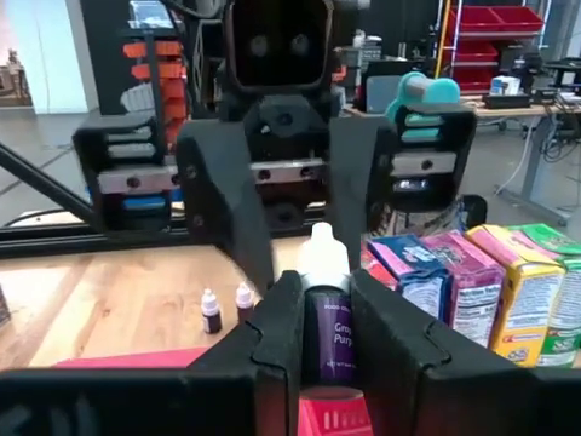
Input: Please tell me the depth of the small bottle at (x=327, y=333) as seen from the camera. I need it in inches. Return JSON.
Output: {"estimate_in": 3.8}
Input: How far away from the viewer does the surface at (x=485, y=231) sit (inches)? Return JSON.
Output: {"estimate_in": 13.3}
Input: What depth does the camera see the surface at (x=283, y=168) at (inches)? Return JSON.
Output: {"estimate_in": 7.3}
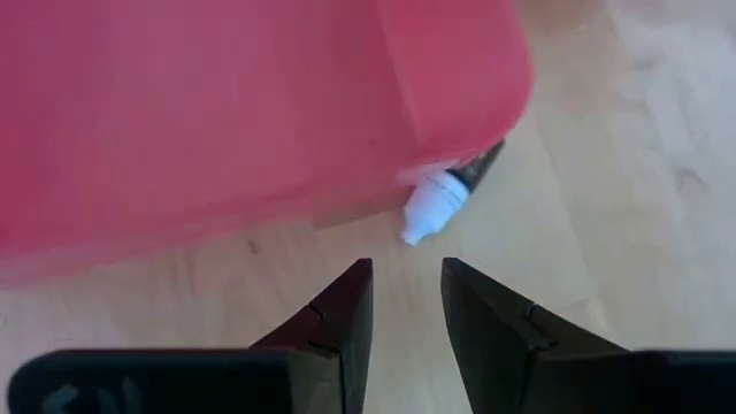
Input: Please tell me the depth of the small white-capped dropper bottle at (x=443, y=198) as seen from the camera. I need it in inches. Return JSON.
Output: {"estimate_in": 5.0}
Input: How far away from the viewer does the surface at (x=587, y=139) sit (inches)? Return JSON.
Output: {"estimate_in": 5.9}
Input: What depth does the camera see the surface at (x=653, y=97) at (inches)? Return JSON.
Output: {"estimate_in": 6.0}
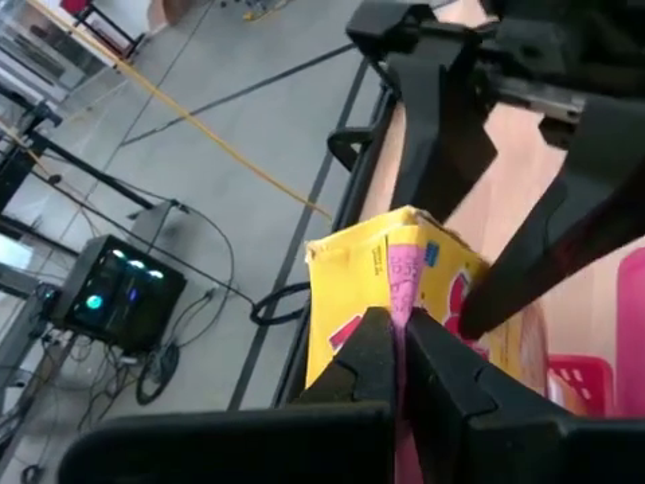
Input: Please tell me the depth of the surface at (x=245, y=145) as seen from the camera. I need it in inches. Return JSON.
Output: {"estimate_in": 120.7}
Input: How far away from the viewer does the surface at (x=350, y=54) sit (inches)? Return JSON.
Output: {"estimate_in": 109.7}
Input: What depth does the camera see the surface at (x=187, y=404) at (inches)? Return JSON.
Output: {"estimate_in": 77.4}
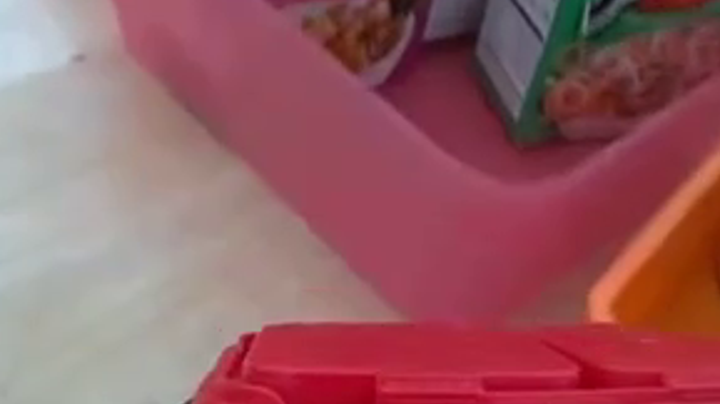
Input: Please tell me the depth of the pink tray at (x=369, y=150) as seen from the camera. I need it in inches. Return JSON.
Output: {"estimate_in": 7.3}
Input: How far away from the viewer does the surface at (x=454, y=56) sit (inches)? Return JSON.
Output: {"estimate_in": 11.7}
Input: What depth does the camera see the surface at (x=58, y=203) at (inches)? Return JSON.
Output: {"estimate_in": 9.3}
